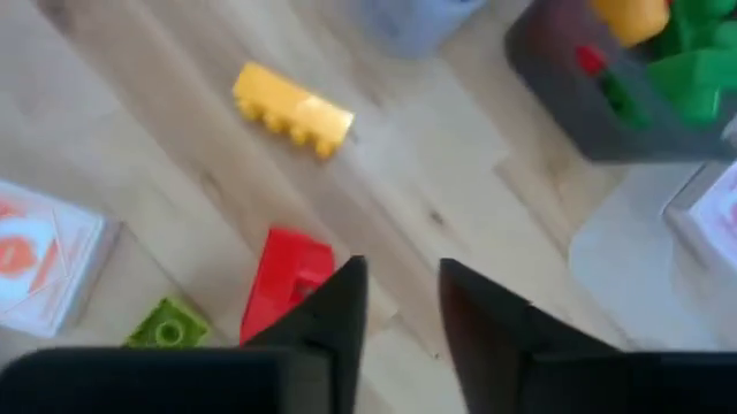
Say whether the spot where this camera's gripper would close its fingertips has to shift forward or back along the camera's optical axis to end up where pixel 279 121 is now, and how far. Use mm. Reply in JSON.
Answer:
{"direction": "forward", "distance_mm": 99}

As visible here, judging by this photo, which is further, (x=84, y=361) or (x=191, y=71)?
(x=191, y=71)

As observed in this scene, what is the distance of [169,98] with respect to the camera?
0.732 ft

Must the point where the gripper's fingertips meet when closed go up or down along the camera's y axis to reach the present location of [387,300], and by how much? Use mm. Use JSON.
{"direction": "down", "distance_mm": 41}

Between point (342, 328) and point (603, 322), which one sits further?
point (603, 322)

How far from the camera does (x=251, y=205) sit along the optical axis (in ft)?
0.751

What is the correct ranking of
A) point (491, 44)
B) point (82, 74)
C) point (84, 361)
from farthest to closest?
point (491, 44)
point (82, 74)
point (84, 361)

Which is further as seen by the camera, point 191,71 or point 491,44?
point 491,44

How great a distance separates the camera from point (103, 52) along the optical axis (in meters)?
0.218

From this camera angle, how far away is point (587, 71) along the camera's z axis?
210 millimetres

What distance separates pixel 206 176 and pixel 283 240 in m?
0.067

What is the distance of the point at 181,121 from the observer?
0.734 feet

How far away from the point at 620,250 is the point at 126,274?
0.328 m

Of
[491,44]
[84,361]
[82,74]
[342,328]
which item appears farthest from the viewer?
[491,44]

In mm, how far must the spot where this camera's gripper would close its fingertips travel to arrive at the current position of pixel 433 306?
148

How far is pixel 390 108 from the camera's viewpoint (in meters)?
0.246

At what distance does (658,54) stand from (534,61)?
104 mm

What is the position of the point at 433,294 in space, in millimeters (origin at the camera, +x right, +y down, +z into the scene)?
(42, 57, 246)

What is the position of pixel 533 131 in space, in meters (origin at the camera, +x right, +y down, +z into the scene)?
(0.116, -0.054, 0.263)

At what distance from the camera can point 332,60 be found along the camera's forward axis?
241mm

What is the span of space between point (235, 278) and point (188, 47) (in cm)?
14.3

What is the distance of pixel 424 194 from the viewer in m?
0.248

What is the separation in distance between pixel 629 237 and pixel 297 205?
0.239m

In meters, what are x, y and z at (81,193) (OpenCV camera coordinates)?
(-0.165, -0.008, 0.213)

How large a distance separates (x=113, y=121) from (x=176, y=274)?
9.7 centimetres

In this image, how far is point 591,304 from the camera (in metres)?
0.266

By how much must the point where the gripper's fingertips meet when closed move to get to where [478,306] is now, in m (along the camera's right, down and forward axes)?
(0.011, 0.001, -0.034)
